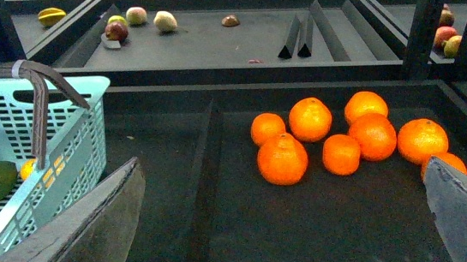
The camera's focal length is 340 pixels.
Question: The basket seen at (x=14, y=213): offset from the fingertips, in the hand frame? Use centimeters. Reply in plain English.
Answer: To land the fingertips on the basket, translate the gripper 24.9 cm left, 21.4 cm down and 16.0 cm forward.

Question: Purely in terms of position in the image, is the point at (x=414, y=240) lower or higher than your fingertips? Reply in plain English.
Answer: The point at (x=414, y=240) is lower in the image.

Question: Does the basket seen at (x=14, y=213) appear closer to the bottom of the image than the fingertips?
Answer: Yes.

